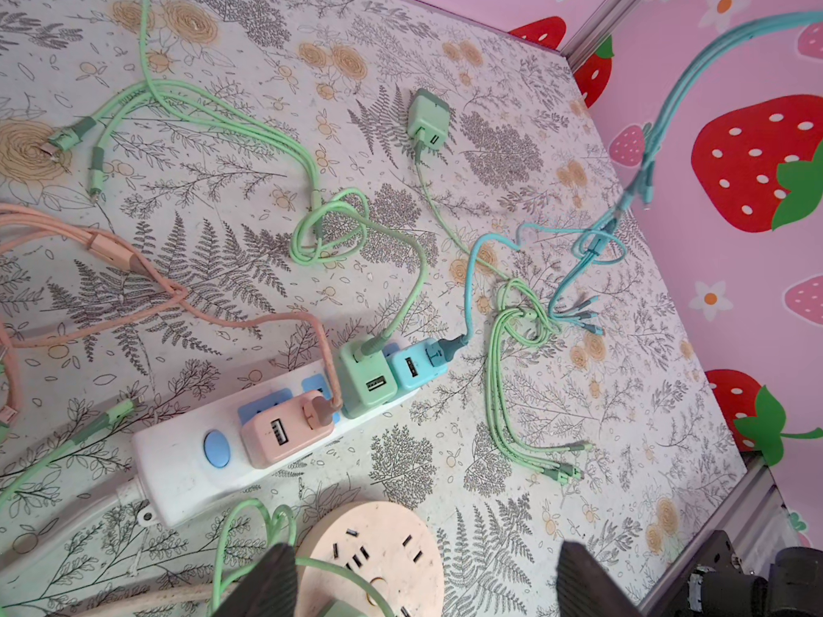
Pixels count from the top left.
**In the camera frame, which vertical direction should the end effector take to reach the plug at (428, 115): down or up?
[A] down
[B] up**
[B] up

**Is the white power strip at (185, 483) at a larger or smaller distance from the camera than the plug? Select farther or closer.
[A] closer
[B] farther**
[A] closer

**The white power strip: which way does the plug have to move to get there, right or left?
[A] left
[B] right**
[A] left

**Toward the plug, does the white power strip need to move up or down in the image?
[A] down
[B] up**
[B] up

